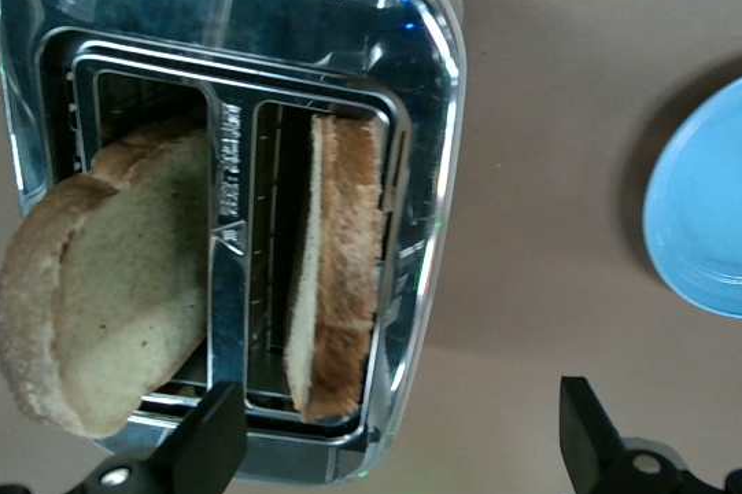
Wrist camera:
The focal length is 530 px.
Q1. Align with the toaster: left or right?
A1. Left

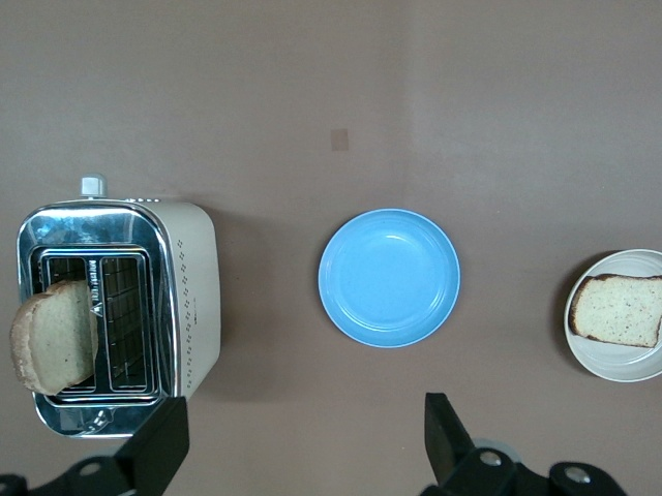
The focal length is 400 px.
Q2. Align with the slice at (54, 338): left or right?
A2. Left

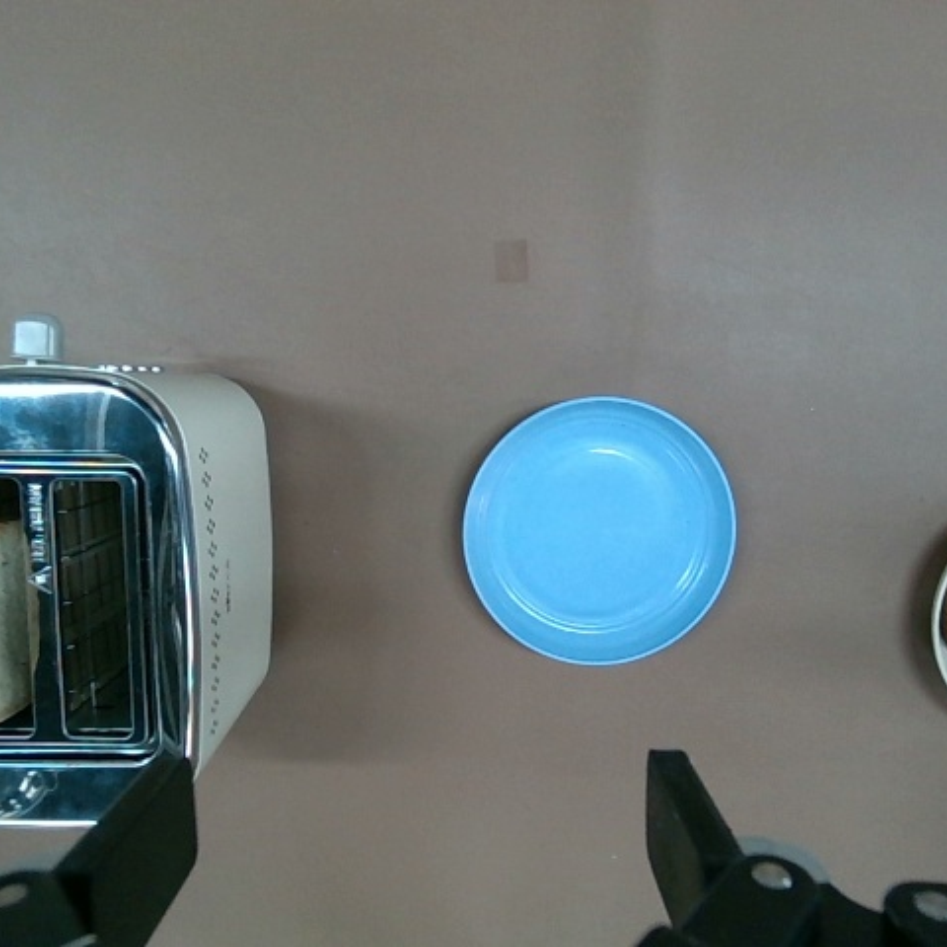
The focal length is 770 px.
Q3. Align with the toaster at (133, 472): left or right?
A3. Left

